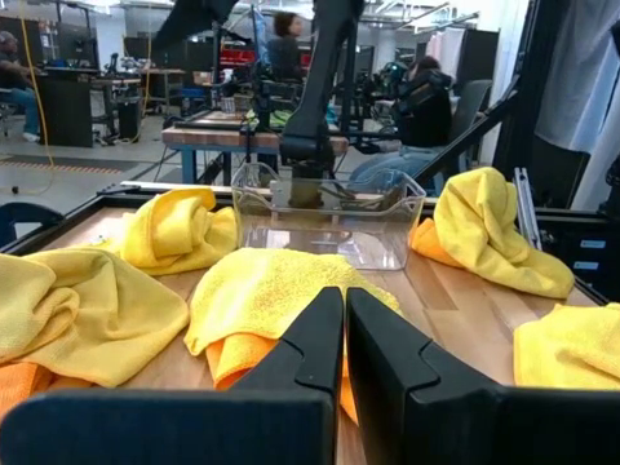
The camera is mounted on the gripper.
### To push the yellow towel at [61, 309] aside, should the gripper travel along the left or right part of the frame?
left

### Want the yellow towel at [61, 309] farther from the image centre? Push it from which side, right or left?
right

